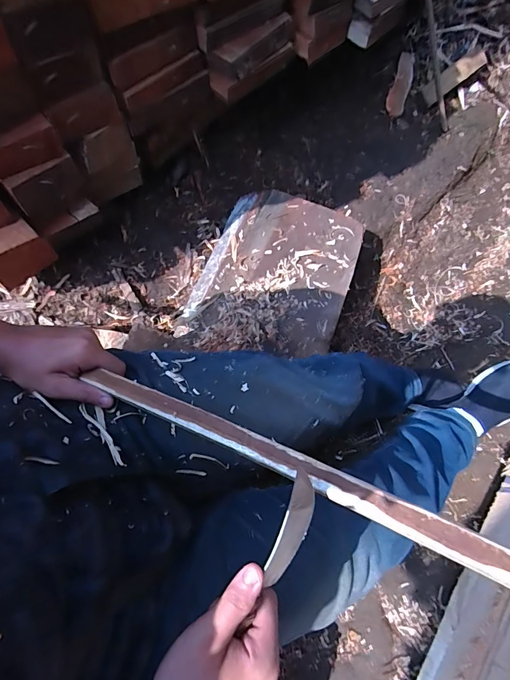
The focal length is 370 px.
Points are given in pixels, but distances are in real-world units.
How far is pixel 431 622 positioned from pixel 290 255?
787mm

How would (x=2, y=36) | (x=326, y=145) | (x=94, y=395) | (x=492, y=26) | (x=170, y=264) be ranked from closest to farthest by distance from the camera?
1. (x=94, y=395)
2. (x=2, y=36)
3. (x=170, y=264)
4. (x=326, y=145)
5. (x=492, y=26)

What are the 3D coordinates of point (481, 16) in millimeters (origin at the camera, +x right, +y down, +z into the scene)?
(712, -1015, 1173)

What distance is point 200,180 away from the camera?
0.963 meters

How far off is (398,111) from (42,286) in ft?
3.634

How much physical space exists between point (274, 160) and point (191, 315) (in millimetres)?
515

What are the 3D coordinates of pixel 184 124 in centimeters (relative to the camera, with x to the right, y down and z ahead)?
(-15.9, -48.7, 84.3)

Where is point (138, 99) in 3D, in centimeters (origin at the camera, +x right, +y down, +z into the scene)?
(-22.2, -45.6, 70.9)

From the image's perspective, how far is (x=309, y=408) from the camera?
1.584ft

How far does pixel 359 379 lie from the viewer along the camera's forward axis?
1.784 ft

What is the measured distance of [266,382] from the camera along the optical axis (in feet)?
1.555

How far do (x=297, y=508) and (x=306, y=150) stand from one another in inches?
39.78

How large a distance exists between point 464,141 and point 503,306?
50.6cm

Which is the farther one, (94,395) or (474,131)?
(474,131)

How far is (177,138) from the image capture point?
870mm

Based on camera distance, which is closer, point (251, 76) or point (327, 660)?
point (327, 660)

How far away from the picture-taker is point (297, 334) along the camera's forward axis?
793 millimetres

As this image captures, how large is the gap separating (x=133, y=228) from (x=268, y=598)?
84.7 centimetres

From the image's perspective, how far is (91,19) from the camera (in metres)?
0.573

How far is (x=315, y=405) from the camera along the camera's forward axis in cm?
48.8

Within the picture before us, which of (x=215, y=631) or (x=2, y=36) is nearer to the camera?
(x=215, y=631)

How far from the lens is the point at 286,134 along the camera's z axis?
1051 mm

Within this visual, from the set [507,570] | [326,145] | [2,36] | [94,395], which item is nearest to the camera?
[507,570]
